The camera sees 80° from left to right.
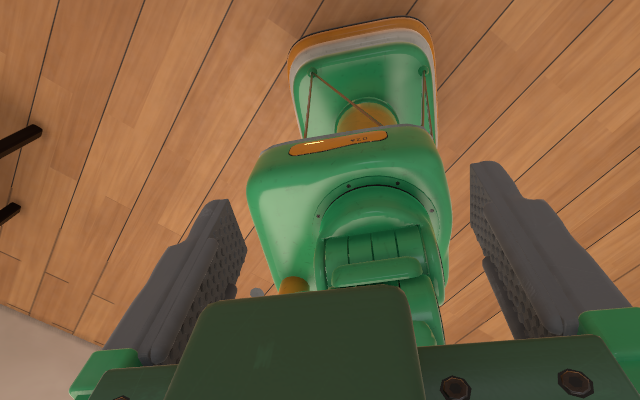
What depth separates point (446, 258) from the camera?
2.047ft

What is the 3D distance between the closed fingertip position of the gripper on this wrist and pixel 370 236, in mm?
345

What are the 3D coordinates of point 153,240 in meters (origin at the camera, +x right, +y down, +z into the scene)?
(-0.763, 0.186, 1.763)

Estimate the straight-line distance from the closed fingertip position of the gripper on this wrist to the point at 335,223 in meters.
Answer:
0.352

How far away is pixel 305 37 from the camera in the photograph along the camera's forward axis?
46.42 inches

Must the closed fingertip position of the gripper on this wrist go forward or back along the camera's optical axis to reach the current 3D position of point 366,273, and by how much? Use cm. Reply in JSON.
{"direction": "forward", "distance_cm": 28.5}

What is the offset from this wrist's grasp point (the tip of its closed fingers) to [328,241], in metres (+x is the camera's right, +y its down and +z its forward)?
(0.000, 0.051, 0.351)

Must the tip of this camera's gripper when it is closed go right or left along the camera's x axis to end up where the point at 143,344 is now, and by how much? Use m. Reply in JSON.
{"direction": "left", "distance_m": 0.057}

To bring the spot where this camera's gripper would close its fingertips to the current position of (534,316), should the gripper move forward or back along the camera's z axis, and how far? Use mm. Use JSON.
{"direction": "back", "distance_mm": 63}

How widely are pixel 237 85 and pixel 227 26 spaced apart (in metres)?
0.192

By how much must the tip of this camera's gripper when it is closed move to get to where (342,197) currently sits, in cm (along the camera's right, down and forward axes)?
(2.0, -0.8, 38.8)

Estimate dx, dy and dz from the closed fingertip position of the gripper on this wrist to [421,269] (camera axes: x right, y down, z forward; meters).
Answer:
(0.105, 0.076, 0.286)

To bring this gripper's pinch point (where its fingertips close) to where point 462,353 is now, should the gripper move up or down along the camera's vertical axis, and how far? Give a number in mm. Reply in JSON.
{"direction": "down", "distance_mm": 22}

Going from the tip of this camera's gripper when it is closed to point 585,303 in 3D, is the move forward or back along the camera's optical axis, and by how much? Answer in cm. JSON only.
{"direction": "back", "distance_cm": 7.7}

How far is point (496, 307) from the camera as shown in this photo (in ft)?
5.995

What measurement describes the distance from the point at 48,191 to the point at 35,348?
3.086ft

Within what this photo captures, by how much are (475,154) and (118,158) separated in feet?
4.588

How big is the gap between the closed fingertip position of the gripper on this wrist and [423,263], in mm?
321

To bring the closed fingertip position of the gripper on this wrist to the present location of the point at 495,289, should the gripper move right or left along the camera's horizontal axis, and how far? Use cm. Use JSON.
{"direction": "right", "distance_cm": 4.3}

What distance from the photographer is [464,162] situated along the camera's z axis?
1456 millimetres
